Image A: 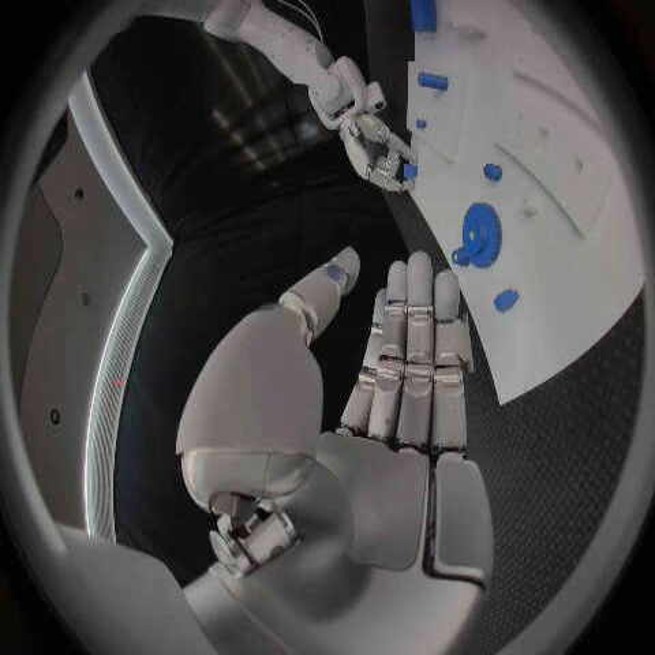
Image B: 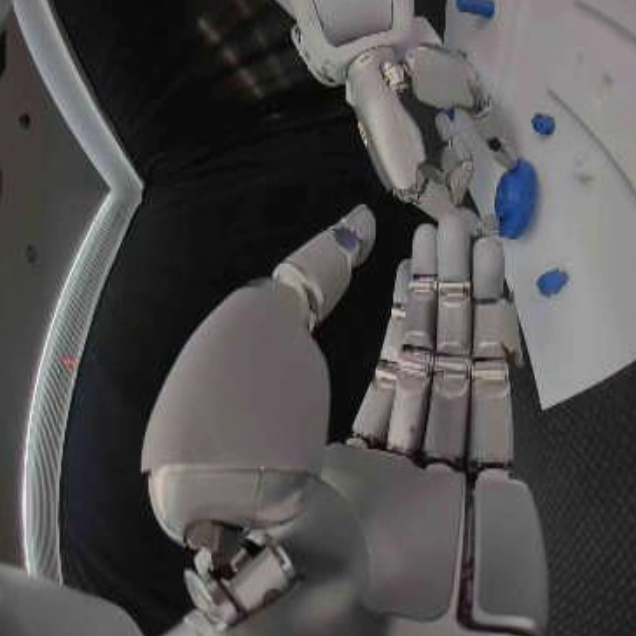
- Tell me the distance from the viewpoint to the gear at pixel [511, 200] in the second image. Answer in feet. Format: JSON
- {"result_ft": 0.5}
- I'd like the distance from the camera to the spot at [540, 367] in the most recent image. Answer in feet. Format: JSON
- {"result_ft": 0.5}
